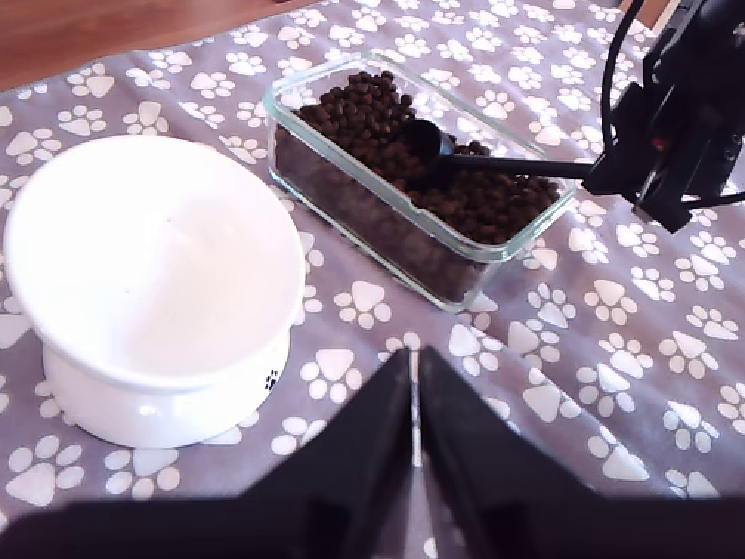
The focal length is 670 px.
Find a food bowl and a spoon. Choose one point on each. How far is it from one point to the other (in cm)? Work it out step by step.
Food bowl: pixel (152, 259), depth: about 33.5 cm
Spoon: pixel (478, 160), depth: about 42.6 cm
Difference across the image: about 18.4 cm
Depth difference = 42.6 - 33.5 = 9.1 cm
Distance = sqrt(difference across the image^2 + depth difference^2) = sqrt(18.4^2 + 9.1^2) = 20.5 cm
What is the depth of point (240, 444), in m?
0.32
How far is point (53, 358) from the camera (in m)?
0.31
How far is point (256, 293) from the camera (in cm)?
32.7
